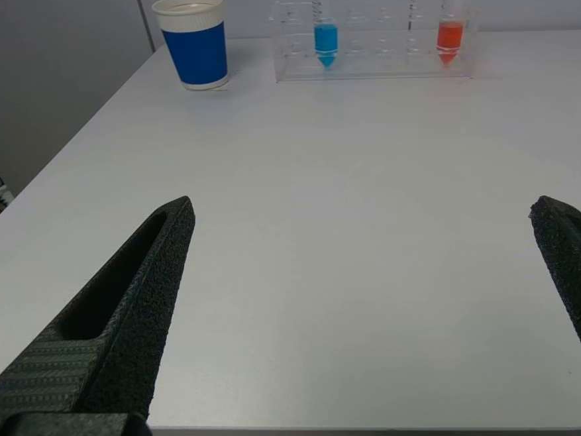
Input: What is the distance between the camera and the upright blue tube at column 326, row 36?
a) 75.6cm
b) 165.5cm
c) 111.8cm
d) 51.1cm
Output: d)
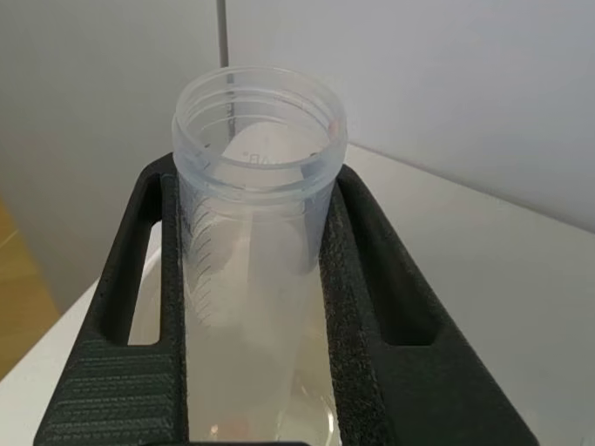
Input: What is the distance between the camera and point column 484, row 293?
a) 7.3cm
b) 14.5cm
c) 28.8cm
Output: c)
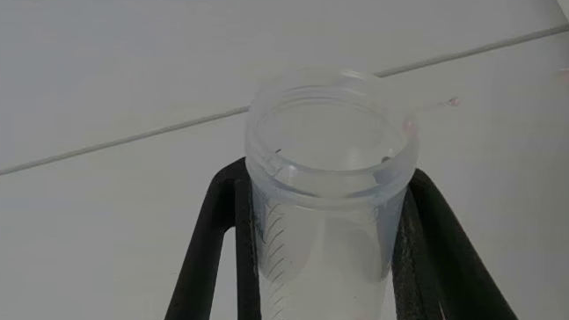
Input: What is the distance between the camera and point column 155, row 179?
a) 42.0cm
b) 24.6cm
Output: a)
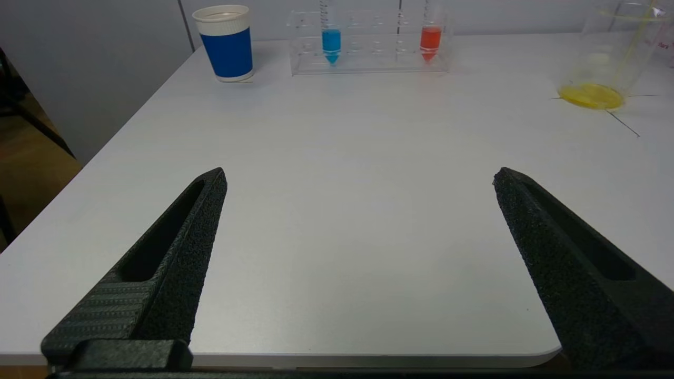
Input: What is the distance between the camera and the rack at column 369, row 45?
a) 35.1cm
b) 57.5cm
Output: b)
